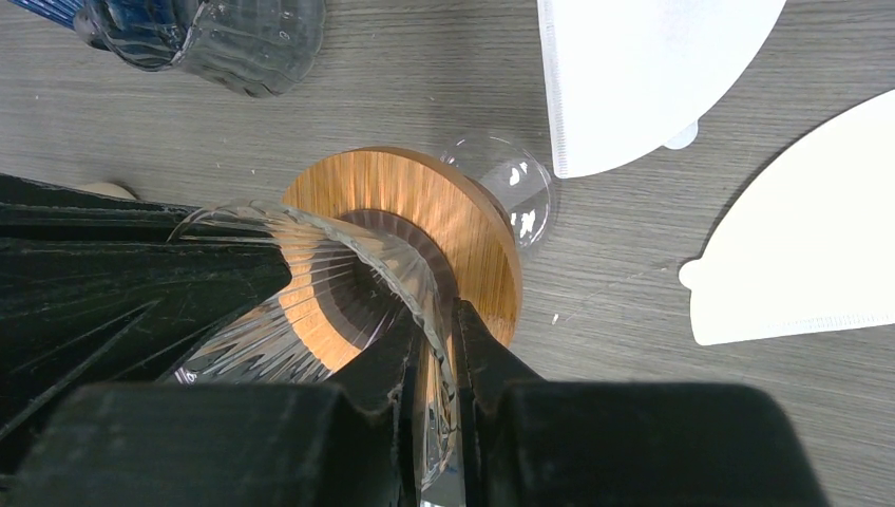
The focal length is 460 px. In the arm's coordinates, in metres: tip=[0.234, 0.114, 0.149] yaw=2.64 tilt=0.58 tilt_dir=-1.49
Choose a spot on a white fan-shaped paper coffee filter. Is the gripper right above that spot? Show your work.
White fan-shaped paper coffee filter: pixel (791, 275)
Spot straight below the gripper: (447, 297)
Error right in the picture ≈ 0.147 m
Error up in the picture ≈ -0.033 m, ignoring height (the point only appears above the landing spot because of the viewpoint)
Picture right, in the arm's axes = (cos(yaw), sin(yaw)) = (cos(2.64), sin(2.64)) = (-0.877, 0.481)
Picture up, in the arm's axes = (-sin(yaw), cos(yaw)) = (-0.481, -0.877)
Move = error right × picture right + error up × picture up = 0.147 × (-0.877, 0.481) + (-0.033) × (-0.481, -0.877) = (-0.113, 0.100) m
Goal = tip + move = (0.234, 0.114) + (-0.113, 0.100) = (0.121, 0.214) m
Length of the move = √((-0.113)² + 0.100²) = 0.151 m
Lined up (within 0.02 m)? 0.151 ≥ 0.02, so no
